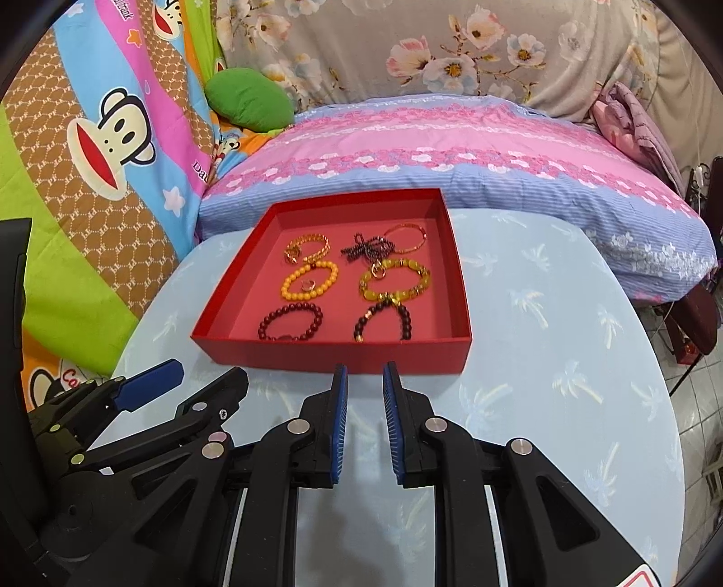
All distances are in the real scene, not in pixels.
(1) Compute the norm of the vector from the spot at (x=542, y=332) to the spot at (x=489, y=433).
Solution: Around 112 mm, point to point.
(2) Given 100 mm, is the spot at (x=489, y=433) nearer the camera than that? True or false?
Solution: False
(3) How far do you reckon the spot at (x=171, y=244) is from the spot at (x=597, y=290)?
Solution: Somewhere around 640 mm.
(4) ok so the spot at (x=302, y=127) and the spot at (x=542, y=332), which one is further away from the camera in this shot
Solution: The spot at (x=302, y=127) sits farther back.
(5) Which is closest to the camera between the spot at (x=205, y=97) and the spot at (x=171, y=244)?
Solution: That's the spot at (x=171, y=244).
